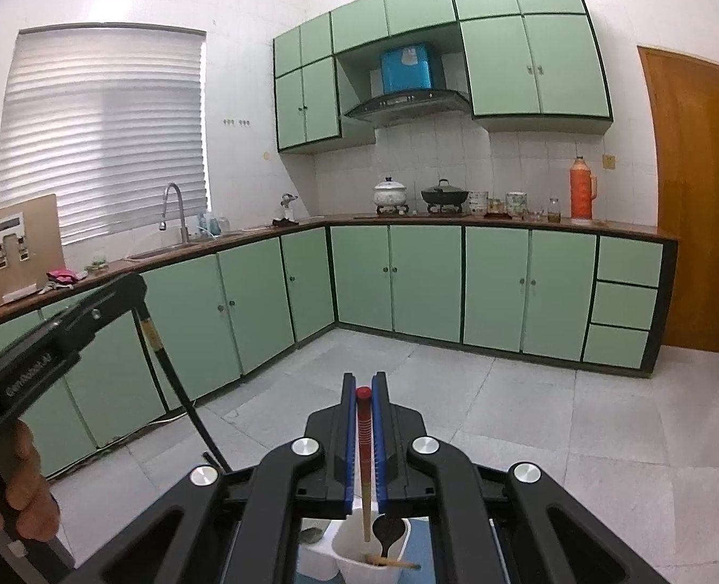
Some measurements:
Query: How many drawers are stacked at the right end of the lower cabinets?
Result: Three drawers
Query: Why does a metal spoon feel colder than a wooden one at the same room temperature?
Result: Metal conducts heat away from the skin faster than wood does.
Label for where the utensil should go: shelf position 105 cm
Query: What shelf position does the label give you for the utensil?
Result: The label gives a shelf position of 105 cm.
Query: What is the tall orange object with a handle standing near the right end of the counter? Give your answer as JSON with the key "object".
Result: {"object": "thermos flask"}
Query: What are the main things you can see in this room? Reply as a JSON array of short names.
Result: ["green cabinets", "range hood", "window with blinds", "faucet", "pots", "countertop", "wooden door", "tiled floor"]
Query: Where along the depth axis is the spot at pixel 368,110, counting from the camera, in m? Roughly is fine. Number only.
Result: 1.9
